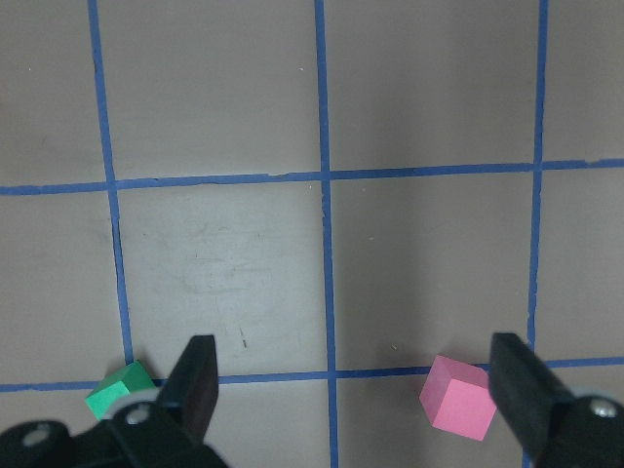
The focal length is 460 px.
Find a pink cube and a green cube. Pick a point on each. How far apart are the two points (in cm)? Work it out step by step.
Pink cube: at (456, 396), depth ≈ 48.6 cm
Green cube: at (116, 390), depth ≈ 49.0 cm
Difference in the image plane ≈ 36.5 cm
Depth difference = 49.0 - 48.6 = 0.4 cm
Distance = √(difference in the image plane² + depth difference²) = √(36.5² + 0.4²) = 36.5 cm
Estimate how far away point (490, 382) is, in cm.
14.4
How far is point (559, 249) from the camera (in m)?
0.527
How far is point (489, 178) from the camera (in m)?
0.513
